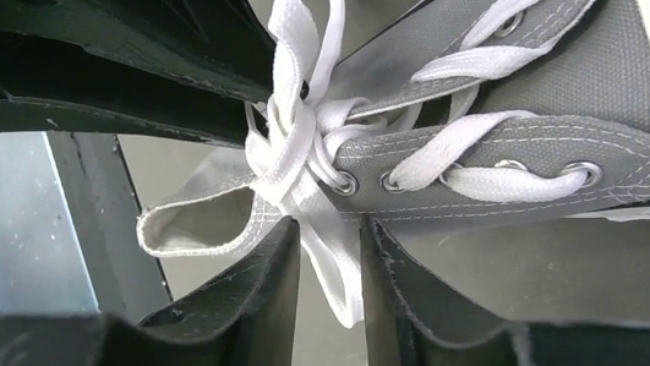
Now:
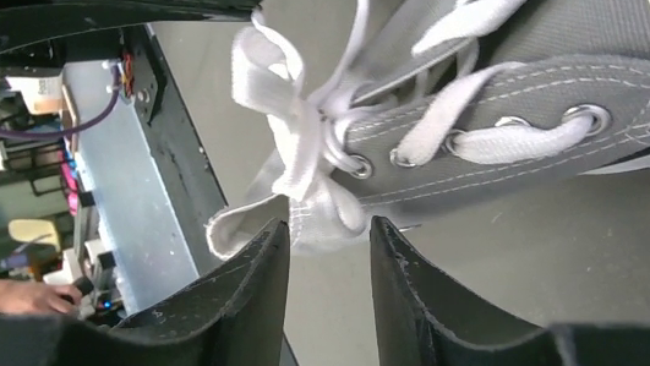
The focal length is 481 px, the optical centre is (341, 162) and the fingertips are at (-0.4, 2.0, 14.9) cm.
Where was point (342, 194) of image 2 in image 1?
[323, 205]
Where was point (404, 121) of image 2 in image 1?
[403, 147]
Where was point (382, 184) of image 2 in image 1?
[362, 202]
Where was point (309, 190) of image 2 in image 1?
[285, 197]
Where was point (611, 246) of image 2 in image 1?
[550, 279]
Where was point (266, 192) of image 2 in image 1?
[211, 189]
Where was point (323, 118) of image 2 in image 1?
[316, 128]
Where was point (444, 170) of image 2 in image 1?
[431, 198]
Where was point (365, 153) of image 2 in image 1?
[354, 171]
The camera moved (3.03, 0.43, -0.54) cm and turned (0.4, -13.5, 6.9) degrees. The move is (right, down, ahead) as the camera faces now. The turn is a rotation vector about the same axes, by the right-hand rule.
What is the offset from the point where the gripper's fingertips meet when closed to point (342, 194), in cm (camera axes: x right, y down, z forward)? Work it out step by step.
Match in image 1: (323, 205)
Lens distortion: small
Corrected for the turn = (323, 205) rotated by (-0.4, 13.5, -6.9) degrees = (443, 204)
Shift in x = 443 - 342 = 101 px
Pixels from centre = 443 - 341 = 102 px
Depth = (focal length * move right - pixels from centre * move ahead) / shift = (481 * 3.03 - 102 * (-0.54)) / 101 = (1457.43 - (-55.08)) / 101 = 1512.51 / 101 = 15.0 cm
Right of the camera = (x - centre x) * depth / focal length = (342 - 341) * 15.0 / 481 = 0.0 cm
Down from the camera = (y - centre y) * depth / focal length = (194 - 162) * 15.0 / 481 = 1.0 cm
Offset = (right, down, depth) - fingertips = (0.0, 1.0, 15.0) - (-0.4, 2.0, 14.9) = (0.4, -1.0, 0.1) cm
Would closing now pinch that exact spot? maybe
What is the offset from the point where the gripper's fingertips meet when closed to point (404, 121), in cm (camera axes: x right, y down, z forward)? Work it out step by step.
Match in image 1: (403, 147)
Lens distortion: small
Corrected for the turn = (403, 147) rotated by (-0.4, 13.5, -6.9) degrees = (522, 135)
Shift in x = 522 - 404 = 118 px
Pixels from centre = 522 - 341 = 181 px
Depth = (focal length * move right - pixels from centre * move ahead) / shift = (481 * 3.03 - 181 * (-0.54)) / 118 = (1457.43 - (-97.74)) / 118 = 1555.17 / 118 = 13.2 cm
Right of the camera = (x - centre x) * depth / focal length = (404 - 341) * 13.2 / 481 = 1.7 cm
Down from the camera = (y - centre y) * depth / focal length = (121 - 162) * 13.2 / 481 = -1.1 cm
Offset = (right, down, depth) - fingertips = (1.7, -1.1, 13.2) - (-0.4, 2.0, 14.9) = (2.1, -3.1, -1.7) cm
Would closing now pinch that exact spot? no
